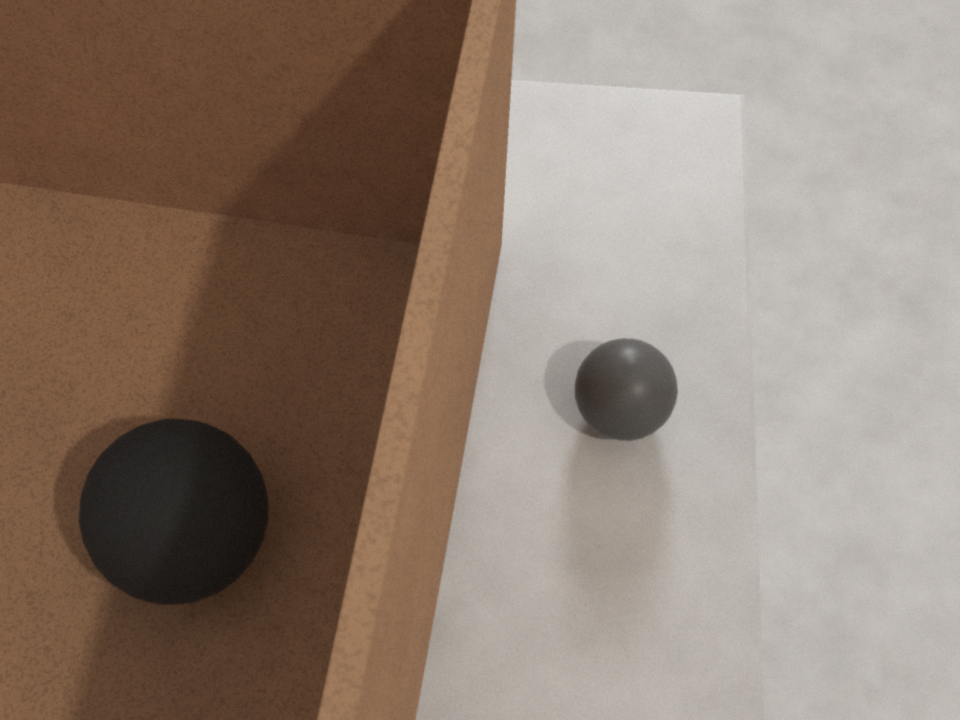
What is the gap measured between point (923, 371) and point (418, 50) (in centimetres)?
95.4

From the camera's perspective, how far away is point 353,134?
421mm

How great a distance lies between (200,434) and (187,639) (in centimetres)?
7.0

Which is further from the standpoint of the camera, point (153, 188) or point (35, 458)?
point (153, 188)

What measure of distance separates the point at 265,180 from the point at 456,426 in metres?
0.128

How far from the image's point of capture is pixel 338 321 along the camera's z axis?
46.0 cm

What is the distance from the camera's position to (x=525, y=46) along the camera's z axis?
1389 millimetres

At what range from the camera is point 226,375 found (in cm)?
44.9

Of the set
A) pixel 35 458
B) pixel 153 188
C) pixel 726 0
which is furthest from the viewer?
pixel 726 0

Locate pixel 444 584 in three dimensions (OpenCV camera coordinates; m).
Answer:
(-0.012, 0.073, 0.420)

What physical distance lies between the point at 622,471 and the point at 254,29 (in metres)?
0.187

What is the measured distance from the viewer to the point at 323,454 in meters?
0.436

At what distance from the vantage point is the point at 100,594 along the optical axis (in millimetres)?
413

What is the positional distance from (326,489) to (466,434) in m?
0.051

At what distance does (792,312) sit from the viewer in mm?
1246

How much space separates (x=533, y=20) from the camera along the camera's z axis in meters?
1.406

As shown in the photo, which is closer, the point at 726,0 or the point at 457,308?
the point at 457,308

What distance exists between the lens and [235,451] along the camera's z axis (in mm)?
389

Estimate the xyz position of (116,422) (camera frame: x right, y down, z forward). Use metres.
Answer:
(-0.124, 0.021, 0.440)

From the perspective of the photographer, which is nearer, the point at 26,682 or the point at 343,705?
the point at 343,705

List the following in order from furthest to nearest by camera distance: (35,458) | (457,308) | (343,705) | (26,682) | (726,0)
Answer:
(726,0)
(35,458)
(26,682)
(457,308)
(343,705)

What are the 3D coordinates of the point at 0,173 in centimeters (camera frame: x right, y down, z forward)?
(-17.8, -6.9, 47.8)

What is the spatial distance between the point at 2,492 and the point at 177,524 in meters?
0.093
